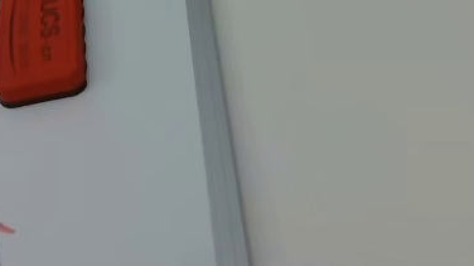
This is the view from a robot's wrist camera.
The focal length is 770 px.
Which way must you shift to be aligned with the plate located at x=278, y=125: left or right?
I'd need a view that shows the plate, and this one doesn't.
